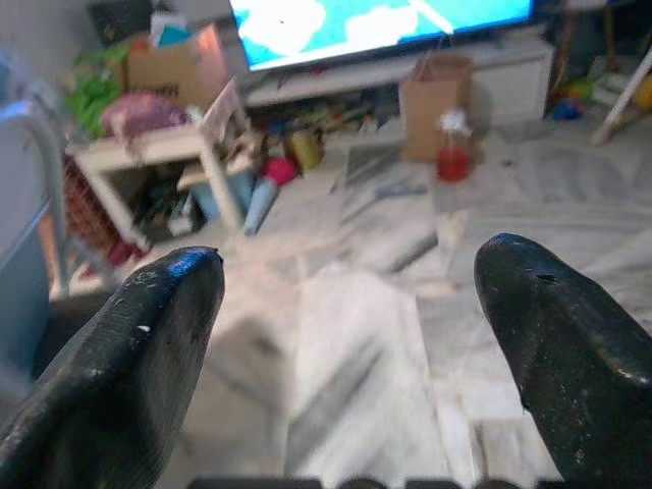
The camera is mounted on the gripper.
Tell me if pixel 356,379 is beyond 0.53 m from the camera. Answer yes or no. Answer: yes
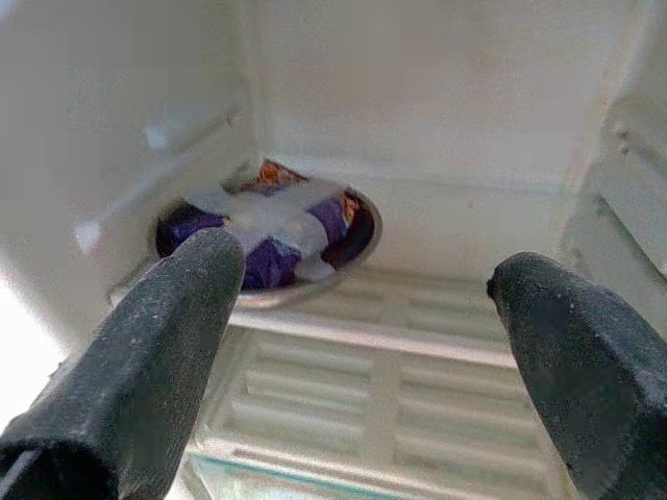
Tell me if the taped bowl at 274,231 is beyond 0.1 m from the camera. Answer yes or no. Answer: yes
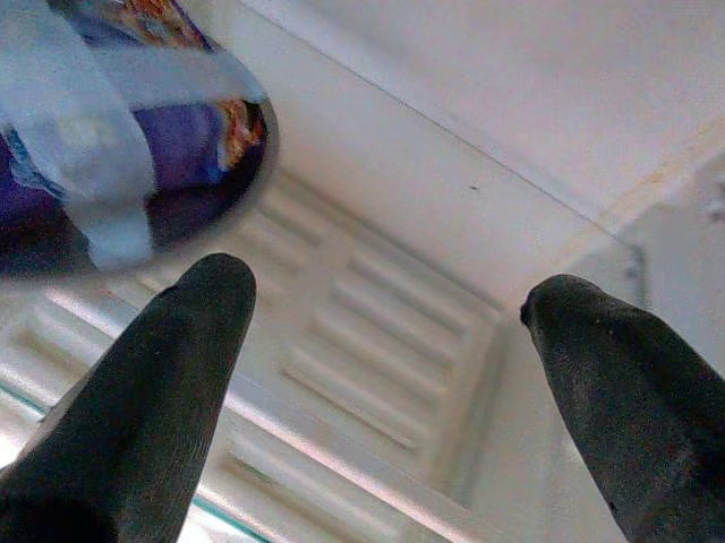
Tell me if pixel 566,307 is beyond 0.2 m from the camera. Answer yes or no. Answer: no
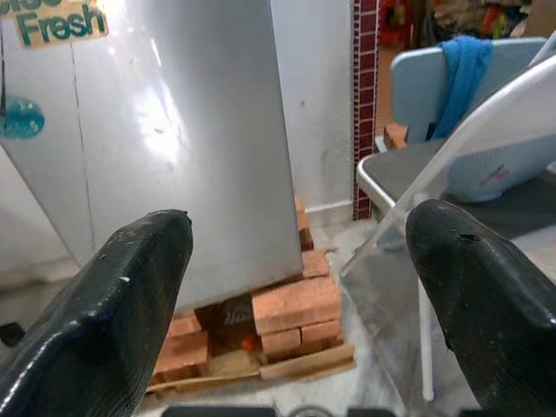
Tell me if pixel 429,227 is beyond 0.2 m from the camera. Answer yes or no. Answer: no
